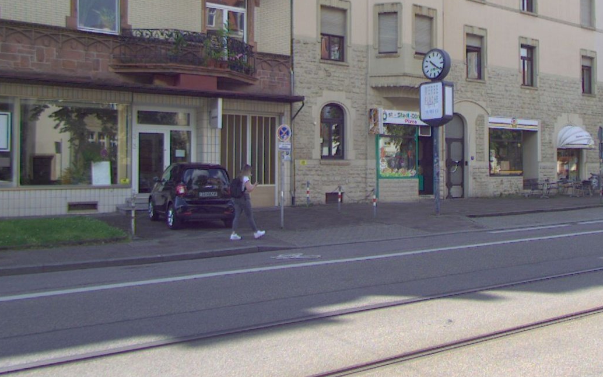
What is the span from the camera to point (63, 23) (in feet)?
53.2

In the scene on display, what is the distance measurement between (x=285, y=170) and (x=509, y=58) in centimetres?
1321

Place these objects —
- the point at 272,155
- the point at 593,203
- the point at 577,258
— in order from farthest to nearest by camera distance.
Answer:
the point at 593,203 > the point at 272,155 > the point at 577,258

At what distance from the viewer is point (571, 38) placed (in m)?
28.9

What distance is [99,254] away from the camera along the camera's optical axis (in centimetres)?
1043

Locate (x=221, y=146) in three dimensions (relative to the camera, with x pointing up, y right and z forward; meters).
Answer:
(1.37, -2.64, 19.27)

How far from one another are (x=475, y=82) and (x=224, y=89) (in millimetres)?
12614

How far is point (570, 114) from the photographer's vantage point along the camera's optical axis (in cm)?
2892

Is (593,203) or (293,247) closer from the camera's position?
(293,247)

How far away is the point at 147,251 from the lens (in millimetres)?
10712

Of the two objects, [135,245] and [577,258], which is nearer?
[577,258]

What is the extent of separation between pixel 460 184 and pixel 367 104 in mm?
6212

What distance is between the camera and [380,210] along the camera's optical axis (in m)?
17.7

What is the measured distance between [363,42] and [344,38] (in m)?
0.77

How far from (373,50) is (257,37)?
480 centimetres

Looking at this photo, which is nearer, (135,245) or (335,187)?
(135,245)

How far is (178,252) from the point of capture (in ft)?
35.9

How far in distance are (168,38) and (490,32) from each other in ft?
50.0

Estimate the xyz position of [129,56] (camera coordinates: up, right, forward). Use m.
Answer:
(3.78, -5.10, 17.22)

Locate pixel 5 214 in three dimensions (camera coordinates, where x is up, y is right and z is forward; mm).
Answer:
(-546, -6755, 13613)

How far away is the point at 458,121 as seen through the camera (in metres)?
25.0

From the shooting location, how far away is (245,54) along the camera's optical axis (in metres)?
19.2

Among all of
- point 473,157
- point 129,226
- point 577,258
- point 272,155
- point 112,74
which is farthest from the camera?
point 473,157
